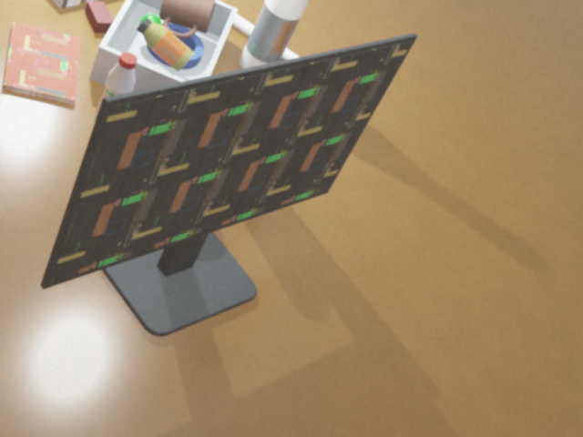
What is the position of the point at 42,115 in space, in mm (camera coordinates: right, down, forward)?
(-427, -177, 1764)

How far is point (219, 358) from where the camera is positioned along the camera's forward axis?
5.083 ft

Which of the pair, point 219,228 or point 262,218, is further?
point 262,218

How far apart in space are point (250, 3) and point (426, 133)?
1.580ft

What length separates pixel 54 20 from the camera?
195.2 cm

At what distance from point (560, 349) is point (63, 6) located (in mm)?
1135

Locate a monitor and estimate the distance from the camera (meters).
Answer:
(210, 175), 1.430 meters

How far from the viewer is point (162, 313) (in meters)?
1.554

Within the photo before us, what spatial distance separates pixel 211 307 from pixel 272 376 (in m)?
0.144

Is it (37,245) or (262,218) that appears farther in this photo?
(262,218)

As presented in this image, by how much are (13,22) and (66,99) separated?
20.8 centimetres

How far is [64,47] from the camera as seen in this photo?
6.200 ft

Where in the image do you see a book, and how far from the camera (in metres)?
(42,64), 1.836 metres

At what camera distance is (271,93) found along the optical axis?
1368 mm

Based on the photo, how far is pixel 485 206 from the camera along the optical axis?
6.783 feet

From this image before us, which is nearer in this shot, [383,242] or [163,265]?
[163,265]

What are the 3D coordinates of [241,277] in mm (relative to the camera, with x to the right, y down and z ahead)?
(-80, 95, 1667)

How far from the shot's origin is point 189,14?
2.004 meters

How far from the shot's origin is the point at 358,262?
5.943 feet
